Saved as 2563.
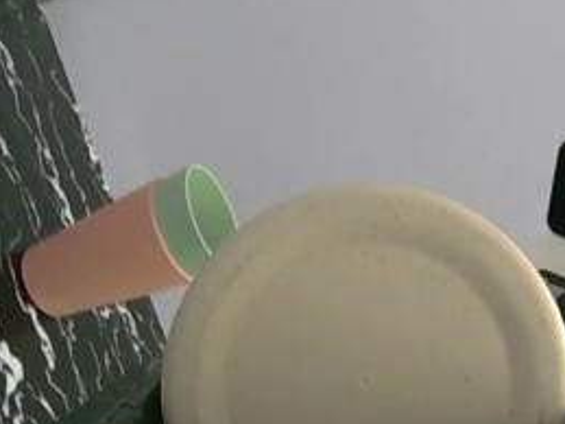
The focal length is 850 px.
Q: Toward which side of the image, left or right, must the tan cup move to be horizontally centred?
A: Right.
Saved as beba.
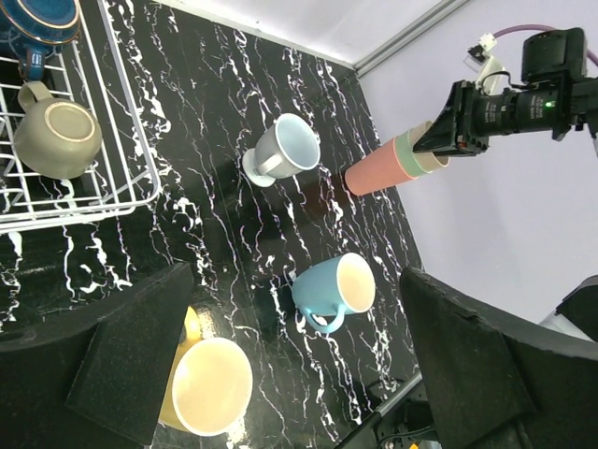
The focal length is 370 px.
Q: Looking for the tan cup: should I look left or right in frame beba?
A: Left.
